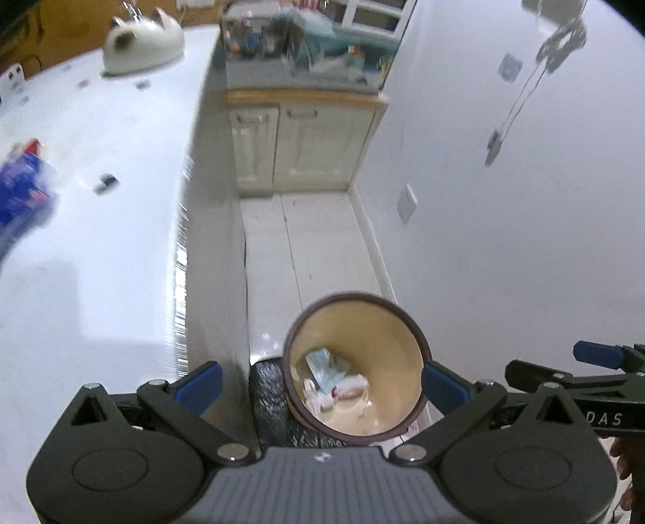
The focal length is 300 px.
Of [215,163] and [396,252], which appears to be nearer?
[215,163]

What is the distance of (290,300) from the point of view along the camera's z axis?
41.03 inches

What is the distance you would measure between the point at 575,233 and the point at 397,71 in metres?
0.774

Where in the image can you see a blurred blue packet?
[22, 188]

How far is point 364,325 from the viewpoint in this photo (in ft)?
1.907

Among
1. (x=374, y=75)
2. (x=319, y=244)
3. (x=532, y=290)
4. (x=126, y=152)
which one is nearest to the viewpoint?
(x=126, y=152)

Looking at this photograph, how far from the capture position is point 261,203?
1208mm

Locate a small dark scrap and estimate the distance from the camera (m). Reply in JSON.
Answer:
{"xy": [106, 184], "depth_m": 0.236}

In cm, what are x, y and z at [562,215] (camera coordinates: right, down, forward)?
(42.1, -13.6, 38.7)

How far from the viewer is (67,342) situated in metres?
0.165

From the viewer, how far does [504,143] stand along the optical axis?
0.478m

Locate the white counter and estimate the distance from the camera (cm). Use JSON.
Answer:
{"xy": [101, 226], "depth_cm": 21.4}

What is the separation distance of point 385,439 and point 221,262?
36.1 cm

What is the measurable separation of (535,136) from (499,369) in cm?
50.2

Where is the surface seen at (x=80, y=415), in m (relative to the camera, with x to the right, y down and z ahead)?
(-0.075, 0.038, 0.065)

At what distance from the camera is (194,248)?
0.256 metres

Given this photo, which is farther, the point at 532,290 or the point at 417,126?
the point at 417,126

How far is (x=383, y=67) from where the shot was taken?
79.4cm

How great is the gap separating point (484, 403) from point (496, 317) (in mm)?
617

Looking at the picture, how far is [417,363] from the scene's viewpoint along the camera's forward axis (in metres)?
0.492
